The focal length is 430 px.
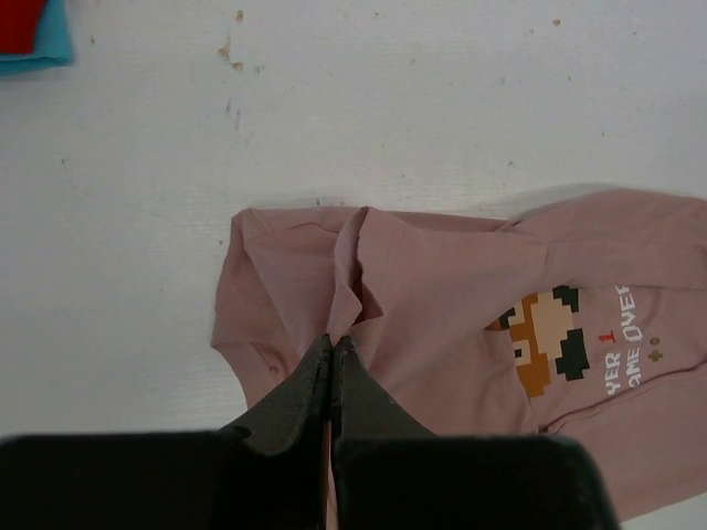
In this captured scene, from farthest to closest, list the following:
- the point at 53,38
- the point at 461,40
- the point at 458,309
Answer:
the point at 461,40 > the point at 53,38 > the point at 458,309

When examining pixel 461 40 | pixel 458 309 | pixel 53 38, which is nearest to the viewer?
pixel 458 309

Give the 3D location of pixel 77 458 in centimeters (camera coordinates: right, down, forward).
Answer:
(-2.2, 1.5, 3.2)

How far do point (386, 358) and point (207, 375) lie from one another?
15.2 cm

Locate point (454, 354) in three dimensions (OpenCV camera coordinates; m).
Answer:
(0.072, 0.066, 0.330)

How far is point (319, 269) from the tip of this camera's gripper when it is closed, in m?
0.144

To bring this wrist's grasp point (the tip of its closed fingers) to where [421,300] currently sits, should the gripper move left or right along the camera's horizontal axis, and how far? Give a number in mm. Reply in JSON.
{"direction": "right", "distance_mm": 45}

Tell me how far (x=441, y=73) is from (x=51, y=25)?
28.0cm

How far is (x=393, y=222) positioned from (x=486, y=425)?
0.181 meters

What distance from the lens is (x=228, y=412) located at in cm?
32.1

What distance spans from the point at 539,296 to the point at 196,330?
271mm

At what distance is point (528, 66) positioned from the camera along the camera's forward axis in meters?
0.350

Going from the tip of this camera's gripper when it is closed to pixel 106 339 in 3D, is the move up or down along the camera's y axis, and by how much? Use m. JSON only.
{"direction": "down", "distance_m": 0.027}

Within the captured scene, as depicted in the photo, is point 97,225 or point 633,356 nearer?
point 97,225

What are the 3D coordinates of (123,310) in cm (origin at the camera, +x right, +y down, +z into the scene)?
(-17.3, 3.1, 31.2)

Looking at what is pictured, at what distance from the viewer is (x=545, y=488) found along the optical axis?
31 mm

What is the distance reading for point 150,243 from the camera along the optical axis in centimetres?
31.4

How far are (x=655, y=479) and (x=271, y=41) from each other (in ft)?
1.546

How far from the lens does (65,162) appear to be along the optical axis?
306 millimetres

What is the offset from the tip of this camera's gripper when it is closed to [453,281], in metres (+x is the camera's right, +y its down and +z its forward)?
(0.067, -0.017, 0.126)

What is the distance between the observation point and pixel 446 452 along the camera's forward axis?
3.3 centimetres

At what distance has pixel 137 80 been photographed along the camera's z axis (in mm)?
312

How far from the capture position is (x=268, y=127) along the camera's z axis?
1.063 feet

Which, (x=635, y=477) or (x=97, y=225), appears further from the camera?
(x=635, y=477)

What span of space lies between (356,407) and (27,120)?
0.348 m

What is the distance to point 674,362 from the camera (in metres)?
0.365
